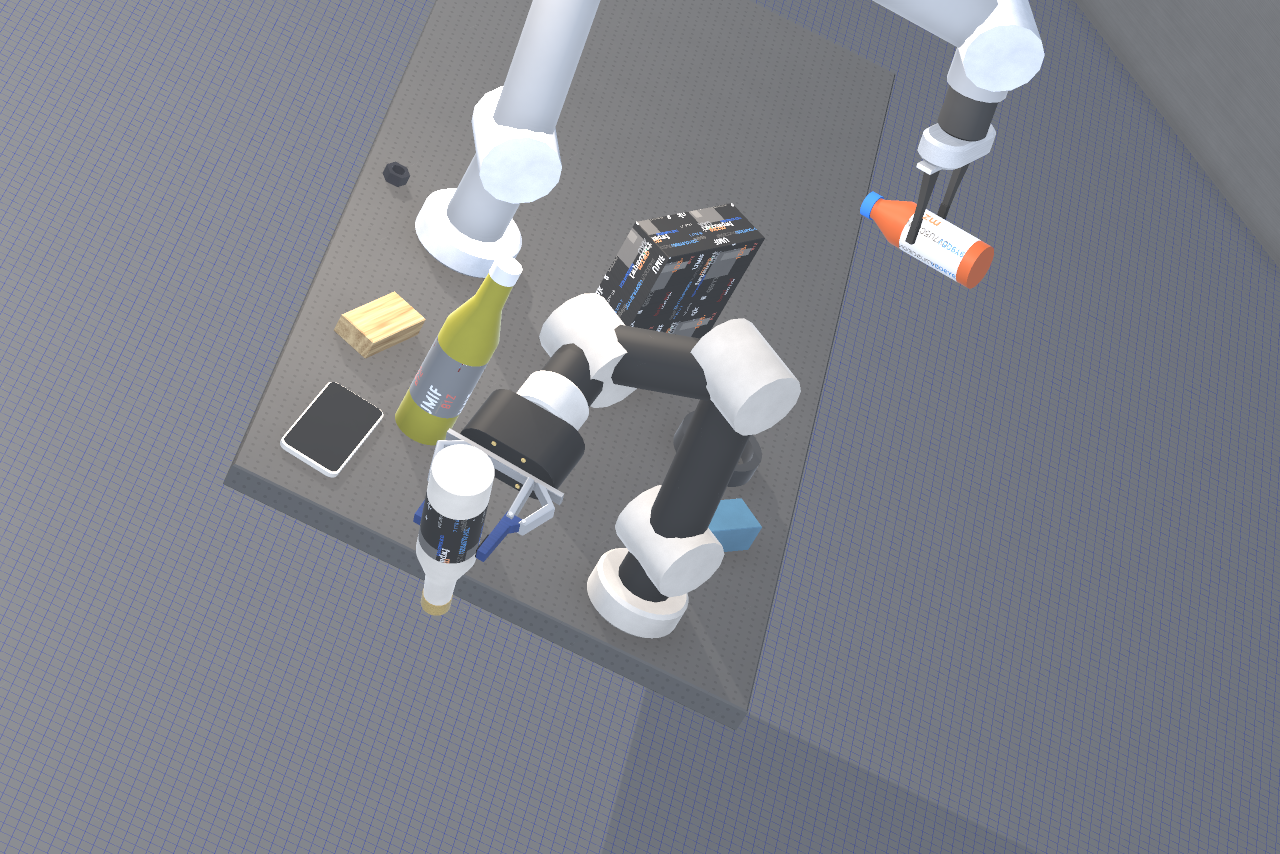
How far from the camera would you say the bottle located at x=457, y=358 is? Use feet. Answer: The bottle located at x=457, y=358 lies at roughly 13.9 ft from the camera.
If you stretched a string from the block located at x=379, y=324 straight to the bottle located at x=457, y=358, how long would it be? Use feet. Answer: The bottle located at x=457, y=358 lies at a distance from the block located at x=379, y=324 of about 0.6 ft.
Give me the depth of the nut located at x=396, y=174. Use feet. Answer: The distance from the camera to the nut located at x=396, y=174 is 15.2 ft.
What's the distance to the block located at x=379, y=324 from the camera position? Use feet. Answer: In this image, the depth of the block located at x=379, y=324 is roughly 14.4 ft.
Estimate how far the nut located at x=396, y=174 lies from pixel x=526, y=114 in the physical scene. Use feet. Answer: Measured in 3D, the distance from pixel x=526, y=114 to the nut located at x=396, y=174 is 0.8 ft.
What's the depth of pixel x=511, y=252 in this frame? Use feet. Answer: From the viewpoint of this photo, pixel x=511, y=252 is 15.0 ft away.
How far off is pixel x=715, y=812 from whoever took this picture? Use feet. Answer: The range from the camera to pixel x=715, y=812 is 17.3 ft.
